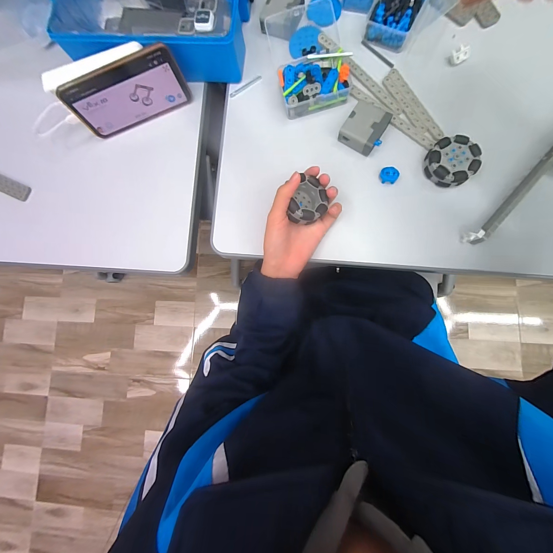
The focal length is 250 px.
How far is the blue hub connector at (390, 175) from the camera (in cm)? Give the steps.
Edge pixels: (378, 175), (399, 175)
True size ≈ 2.9 cm
Apparent size = 399 − 378 = 21 px
Distance from the camera = focal length × true size ÷ apparent size = 250 × 2.9 ÷ 21 = 34.5 cm
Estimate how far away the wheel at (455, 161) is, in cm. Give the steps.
Edge pixels: (423, 161), (482, 161)
True size ≈ 7.8 cm
Apparent size = 482 − 423 = 59 px
Distance from the camera = focal length × true size ÷ apparent size = 250 × 7.8 ÷ 59 = 33.1 cm
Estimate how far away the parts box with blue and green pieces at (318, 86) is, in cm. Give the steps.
Edge pixels: (279, 84), (350, 85)
True size ≈ 10.1 cm
Apparent size = √((350 − 279)² + (85 − 84)²) = 71 px
Distance from the camera = focal length × true size ÷ apparent size = 250 × 10.1 ÷ 71 = 35.6 cm
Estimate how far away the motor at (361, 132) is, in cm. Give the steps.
Edge pixels: (376, 105), (351, 148)
True size ≈ 7.0 cm
Apparent size = √((376 − 351)² + (148 − 105)²) = 50 px
Distance from the camera = focal length × true size ÷ apparent size = 250 × 7.0 ÷ 50 = 35.0 cm
